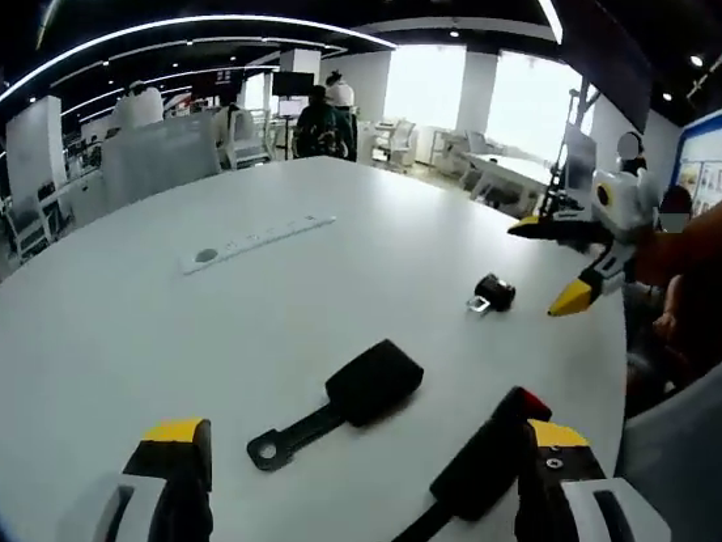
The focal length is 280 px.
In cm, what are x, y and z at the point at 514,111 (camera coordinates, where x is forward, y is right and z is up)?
(327.5, 233.6, 249.3)

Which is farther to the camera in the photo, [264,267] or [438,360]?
[264,267]

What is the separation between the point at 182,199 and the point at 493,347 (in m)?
0.79

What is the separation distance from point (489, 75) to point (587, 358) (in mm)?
4769

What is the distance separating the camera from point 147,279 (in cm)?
33.6

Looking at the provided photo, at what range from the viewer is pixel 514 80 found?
119.36 inches

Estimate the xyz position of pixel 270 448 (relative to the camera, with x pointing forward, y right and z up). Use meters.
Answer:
(0.176, -0.072, -0.137)

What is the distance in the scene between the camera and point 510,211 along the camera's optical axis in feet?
7.22

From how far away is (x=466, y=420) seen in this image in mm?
208

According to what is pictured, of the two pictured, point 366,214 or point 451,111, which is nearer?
point 366,214

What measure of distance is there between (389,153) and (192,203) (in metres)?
4.17

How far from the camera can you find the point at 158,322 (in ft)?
0.89

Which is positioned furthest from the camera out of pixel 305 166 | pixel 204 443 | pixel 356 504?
pixel 305 166

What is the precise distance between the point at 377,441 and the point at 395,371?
62mm

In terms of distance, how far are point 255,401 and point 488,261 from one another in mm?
418

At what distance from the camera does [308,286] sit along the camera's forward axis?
351 mm

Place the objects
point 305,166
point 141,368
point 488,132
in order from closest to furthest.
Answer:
point 141,368 < point 305,166 < point 488,132

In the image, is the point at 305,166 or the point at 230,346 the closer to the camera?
the point at 230,346

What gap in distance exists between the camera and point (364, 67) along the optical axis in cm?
469.4

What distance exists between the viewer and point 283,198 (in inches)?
24.45

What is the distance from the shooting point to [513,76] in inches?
118.70

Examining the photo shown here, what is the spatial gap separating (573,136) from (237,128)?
2.67m

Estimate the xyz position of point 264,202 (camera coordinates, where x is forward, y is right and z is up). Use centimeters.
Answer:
(60.0, -22.0, 16.1)
